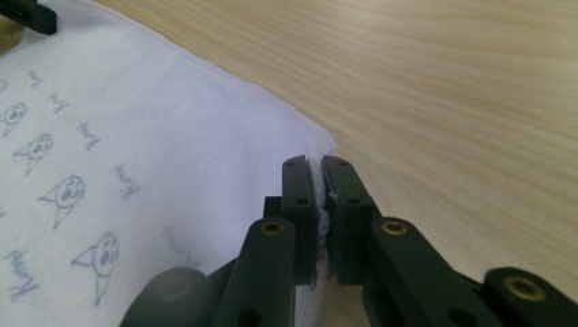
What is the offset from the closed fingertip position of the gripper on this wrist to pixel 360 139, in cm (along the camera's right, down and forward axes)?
(2.5, -1.8, 2.9)

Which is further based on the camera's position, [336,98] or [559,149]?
[336,98]

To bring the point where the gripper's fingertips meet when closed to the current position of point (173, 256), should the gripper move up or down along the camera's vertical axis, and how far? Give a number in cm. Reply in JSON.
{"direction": "down", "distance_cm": 3.2}

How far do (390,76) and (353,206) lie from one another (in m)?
0.103

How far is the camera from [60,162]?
18.1cm

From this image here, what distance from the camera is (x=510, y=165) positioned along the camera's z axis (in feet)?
0.388

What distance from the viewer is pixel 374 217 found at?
7.7cm

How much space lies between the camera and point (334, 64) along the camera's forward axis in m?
0.168

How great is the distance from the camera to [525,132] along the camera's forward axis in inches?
4.83

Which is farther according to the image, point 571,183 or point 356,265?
point 571,183

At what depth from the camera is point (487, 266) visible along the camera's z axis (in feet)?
0.344

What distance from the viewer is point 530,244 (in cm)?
10.4

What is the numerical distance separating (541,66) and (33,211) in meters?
0.273

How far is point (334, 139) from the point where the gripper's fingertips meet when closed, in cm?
3.8

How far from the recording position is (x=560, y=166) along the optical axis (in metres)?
0.113

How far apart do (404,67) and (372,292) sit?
12.4 centimetres

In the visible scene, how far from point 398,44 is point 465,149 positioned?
2.84 inches

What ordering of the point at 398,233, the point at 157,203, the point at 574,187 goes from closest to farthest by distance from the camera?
the point at 398,233 → the point at 574,187 → the point at 157,203

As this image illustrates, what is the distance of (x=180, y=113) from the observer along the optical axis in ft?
0.582

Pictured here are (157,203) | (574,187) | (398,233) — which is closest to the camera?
(398,233)

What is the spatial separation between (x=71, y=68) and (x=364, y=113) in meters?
0.223

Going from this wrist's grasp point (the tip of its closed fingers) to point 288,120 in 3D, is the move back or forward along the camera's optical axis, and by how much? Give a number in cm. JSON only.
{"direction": "forward", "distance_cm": 3.7}

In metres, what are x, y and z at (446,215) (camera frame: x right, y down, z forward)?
(0.062, 0.021, 0.116)

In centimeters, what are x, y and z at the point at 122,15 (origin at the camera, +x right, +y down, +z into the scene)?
(-13.3, -11.8, 23.6)

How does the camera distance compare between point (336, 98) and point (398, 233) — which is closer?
point (398, 233)

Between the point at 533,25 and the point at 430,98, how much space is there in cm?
6.6

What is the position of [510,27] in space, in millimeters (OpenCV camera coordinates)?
(113, -69, 149)
